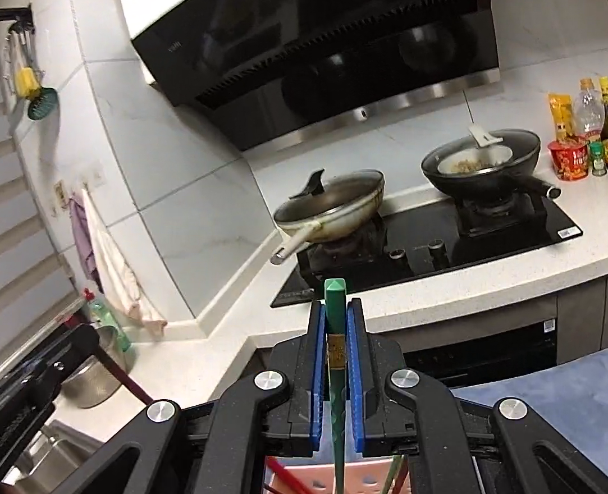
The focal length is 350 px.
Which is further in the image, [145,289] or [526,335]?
[145,289]

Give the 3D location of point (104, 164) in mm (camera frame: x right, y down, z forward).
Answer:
(-488, -189, 726)

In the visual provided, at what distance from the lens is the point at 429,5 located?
2.141 feet

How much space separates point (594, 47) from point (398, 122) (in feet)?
2.498

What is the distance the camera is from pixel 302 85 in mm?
931

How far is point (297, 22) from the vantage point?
681 millimetres

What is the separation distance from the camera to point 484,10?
65.0 cm

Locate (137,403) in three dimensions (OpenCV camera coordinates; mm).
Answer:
(-387, 359, 675)

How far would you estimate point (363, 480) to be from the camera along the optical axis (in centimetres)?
30.8

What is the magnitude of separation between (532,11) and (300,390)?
4.018ft

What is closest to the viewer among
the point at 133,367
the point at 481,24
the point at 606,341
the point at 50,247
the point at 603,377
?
the point at 603,377

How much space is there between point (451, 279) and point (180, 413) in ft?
2.238

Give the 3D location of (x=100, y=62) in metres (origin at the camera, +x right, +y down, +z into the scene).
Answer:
(-0.523, -0.443, 0.669)

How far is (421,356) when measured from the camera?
2.288ft

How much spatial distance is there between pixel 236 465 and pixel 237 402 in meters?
0.018

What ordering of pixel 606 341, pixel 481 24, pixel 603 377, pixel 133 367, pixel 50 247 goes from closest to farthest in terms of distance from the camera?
pixel 603 377, pixel 606 341, pixel 481 24, pixel 133 367, pixel 50 247

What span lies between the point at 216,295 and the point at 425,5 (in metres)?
0.935

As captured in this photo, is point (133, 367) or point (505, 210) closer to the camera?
point (505, 210)

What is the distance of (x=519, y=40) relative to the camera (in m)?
0.785

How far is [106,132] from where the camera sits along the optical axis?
0.689m

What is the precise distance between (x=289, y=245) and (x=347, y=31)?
55.3 centimetres

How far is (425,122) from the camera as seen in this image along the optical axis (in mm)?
1005

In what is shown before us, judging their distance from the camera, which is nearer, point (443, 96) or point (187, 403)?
point (187, 403)
